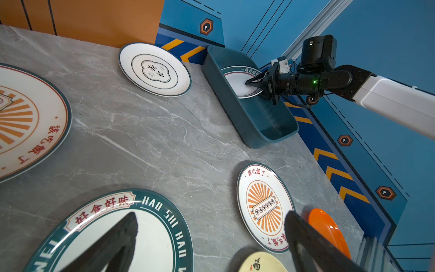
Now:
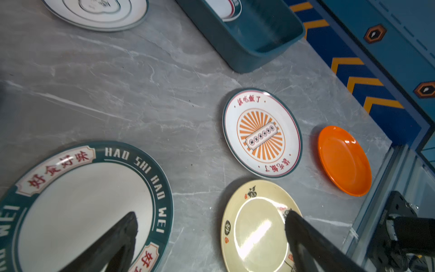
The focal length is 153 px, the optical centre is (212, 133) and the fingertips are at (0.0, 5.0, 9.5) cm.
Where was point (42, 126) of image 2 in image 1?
[94, 164]
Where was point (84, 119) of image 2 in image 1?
[128, 164]
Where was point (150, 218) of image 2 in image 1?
out of view
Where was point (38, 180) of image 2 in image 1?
[83, 218]
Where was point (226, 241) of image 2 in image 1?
out of view
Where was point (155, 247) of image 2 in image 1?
out of view
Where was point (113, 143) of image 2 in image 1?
[151, 193]
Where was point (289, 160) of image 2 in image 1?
[286, 236]
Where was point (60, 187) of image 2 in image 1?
[97, 228]
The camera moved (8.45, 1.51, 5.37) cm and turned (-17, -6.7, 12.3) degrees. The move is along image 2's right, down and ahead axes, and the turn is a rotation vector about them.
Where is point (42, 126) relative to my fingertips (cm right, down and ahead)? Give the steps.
Match in image 1: (94, 164)
Lens distortion: small
Without the rotation = (94, 164) rotated by (17, 6.7, -12.3) degrees = (127, 138)
Parallax in x = 127 - 42 = 85 px
Pixels from centre = 127 - 212 = -85 px
Depth = (focal length × move right - pixels from centre × move ahead) / parallax = (153 × 8.45 - (-85) × 5.37) / 85 = (1292.85 - (-456.45)) / 85 = 1749.3 / 85 = 20.6 cm
Right of the camera = (x - centre x) × depth / focal length = (42 - 212) × 20.6 / 153 = -22.9 cm
Down from the camera = (y - centre y) × depth / focal length = (126 - 133) × 20.6 / 153 = -0.9 cm
From the fingertips = (right, down, depth) - fingertips = (-22.9, -0.9, 20.6) - (0.0, 5.0, 9.5) = (-22.9, -5.9, 11.1) cm
Would the fingertips close on that exact spot? no
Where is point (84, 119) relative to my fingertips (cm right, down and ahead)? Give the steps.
Match in image 1: (128, 164)
Lens distortion: small
Without the rotation = (128, 164) rotated by (17, 6.7, -12.3) degrees = (155, 132)
Parallax in x = 155 - 84 = 71 px
Pixels from centre = 155 - 212 = -57 px
Depth = (focal length × move right - pixels from centre × move ahead) / parallax = (153 × 8.45 - (-57) × 5.37) / 71 = (1292.85 - (-306.09)) / 71 = 1598.94 / 71 = 22.5 cm
Right of the camera = (x - centre x) × depth / focal length = (84 - 212) × 22.5 / 153 = -18.8 cm
Down from the camera = (y - centre y) × depth / focal length = (119 - 133) × 22.5 / 153 = -2.1 cm
From the fingertips = (right, down, depth) - fingertips = (-18.8, -2.1, 22.5) - (0.0, 5.0, 9.5) = (-18.8, -7.1, 13.0) cm
Would the fingertips close on that exact spot? no
